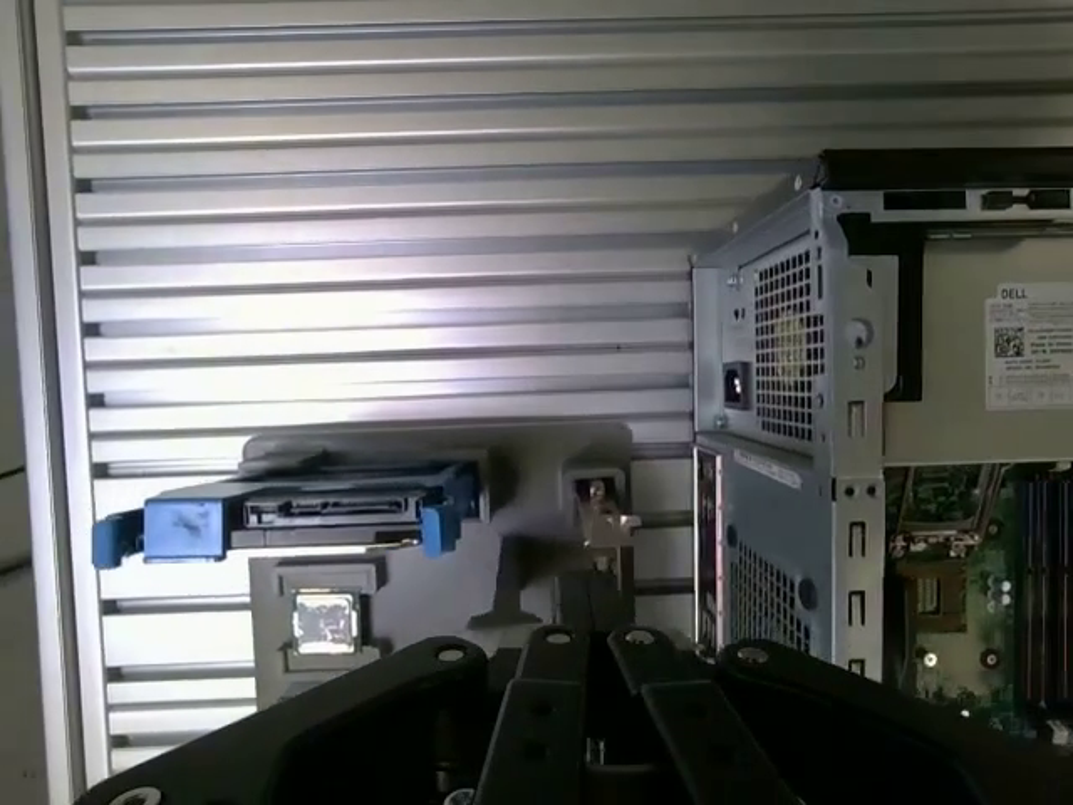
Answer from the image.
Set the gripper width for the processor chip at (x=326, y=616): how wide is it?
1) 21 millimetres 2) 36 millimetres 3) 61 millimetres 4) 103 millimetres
2) 36 millimetres
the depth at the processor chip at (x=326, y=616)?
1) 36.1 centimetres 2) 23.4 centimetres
1) 36.1 centimetres
